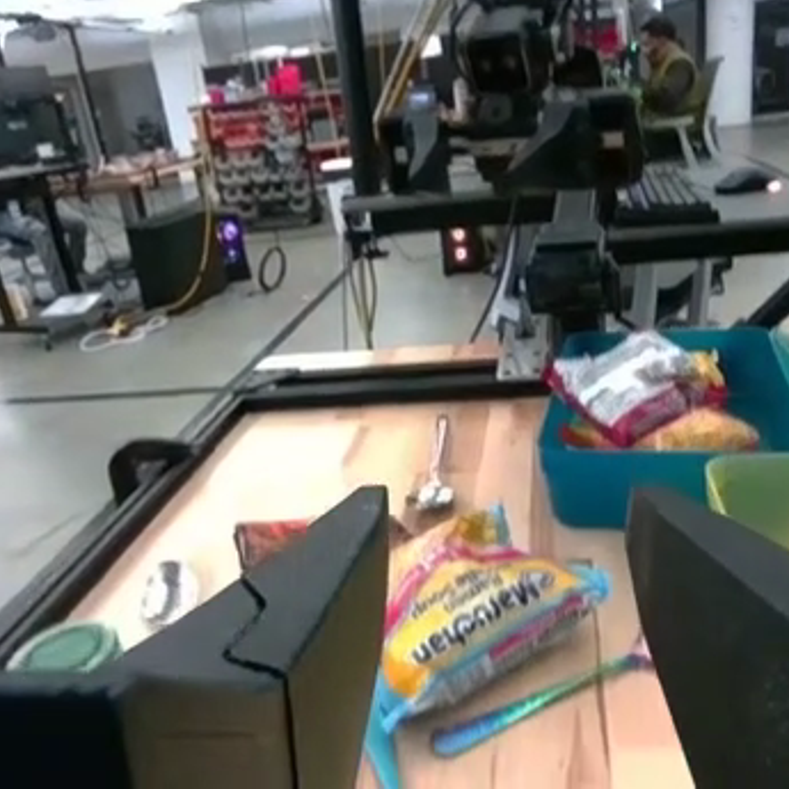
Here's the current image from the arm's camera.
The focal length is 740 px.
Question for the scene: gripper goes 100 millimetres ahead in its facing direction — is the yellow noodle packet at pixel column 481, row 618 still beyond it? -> yes
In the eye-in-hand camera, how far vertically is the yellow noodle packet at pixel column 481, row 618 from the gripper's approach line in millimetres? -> Target offset 199 millimetres down.
